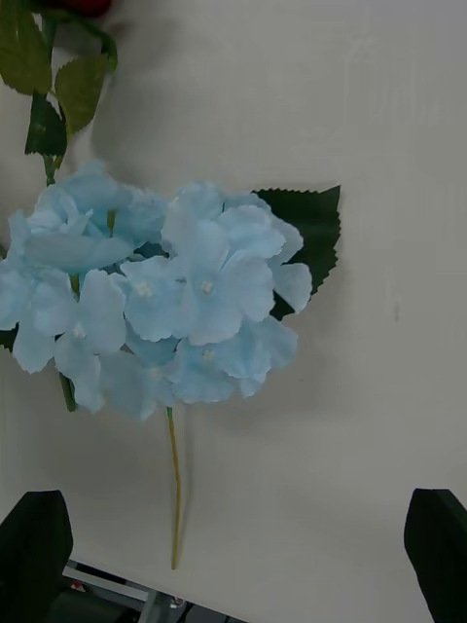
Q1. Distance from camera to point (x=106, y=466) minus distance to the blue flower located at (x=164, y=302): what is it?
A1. Point (x=106, y=466) sits 13.7 cm further back.

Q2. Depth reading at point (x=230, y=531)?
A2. 27.2 cm.

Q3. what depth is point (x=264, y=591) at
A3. That's 27.3 cm.

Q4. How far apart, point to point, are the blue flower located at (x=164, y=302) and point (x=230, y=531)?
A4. Around 20.0 cm.

